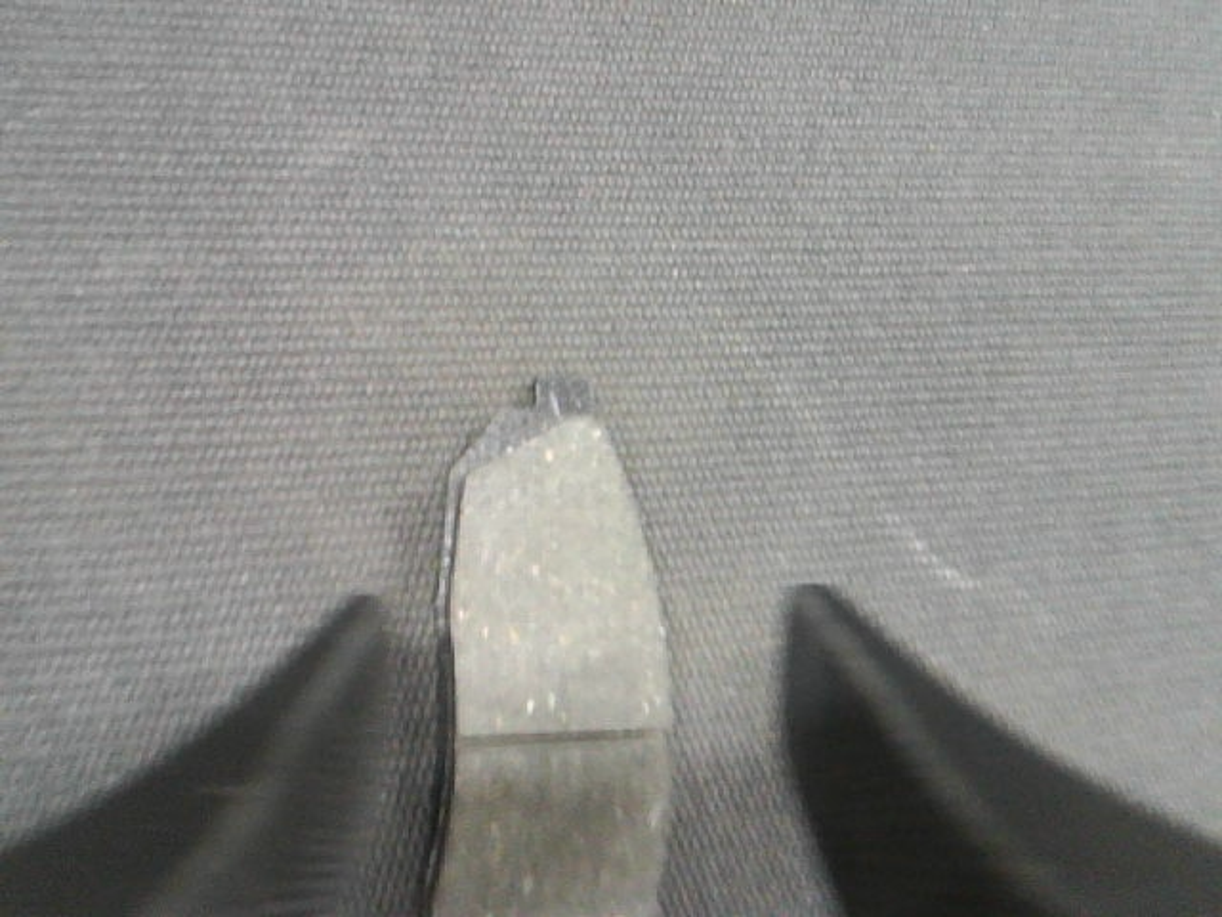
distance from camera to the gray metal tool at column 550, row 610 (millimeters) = 149
